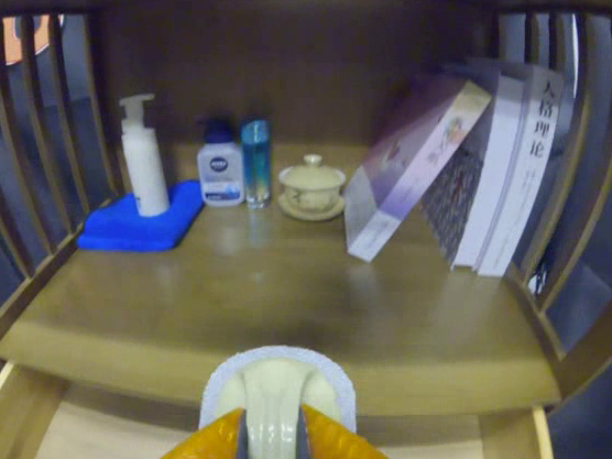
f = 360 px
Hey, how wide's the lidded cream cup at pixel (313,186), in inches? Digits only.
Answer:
2.9
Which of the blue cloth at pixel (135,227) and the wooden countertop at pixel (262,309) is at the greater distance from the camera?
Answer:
blue cloth
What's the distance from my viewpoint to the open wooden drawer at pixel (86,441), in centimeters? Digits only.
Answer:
30.5
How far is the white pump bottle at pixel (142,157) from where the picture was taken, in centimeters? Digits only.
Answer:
39.6
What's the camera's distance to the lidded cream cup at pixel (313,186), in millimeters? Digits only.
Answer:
397
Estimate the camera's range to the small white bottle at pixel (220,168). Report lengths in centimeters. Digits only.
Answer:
43.9
